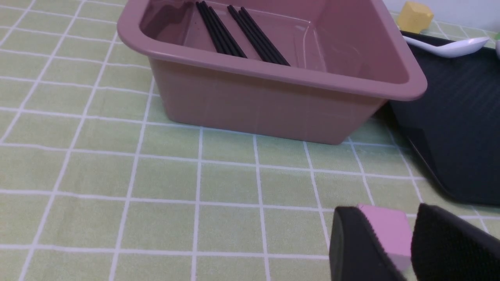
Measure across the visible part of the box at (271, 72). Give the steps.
Actual size ≈ 21.4 cm
Edge pixels: (152, 72), (422, 72)
Size in the image = 422 - 152 = 270 px
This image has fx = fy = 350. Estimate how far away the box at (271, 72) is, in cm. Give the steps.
Depth = focal length × actual size / size in the image = 350 × 21.4 / 270 = 27.7 cm
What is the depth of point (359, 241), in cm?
9.2
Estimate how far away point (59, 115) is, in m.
0.303
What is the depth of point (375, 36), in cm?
34.7
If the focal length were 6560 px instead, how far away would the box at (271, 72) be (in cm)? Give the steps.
Depth = focal length × actual size / size in the image = 6560 × 21.4 / 270 = 519.9 cm
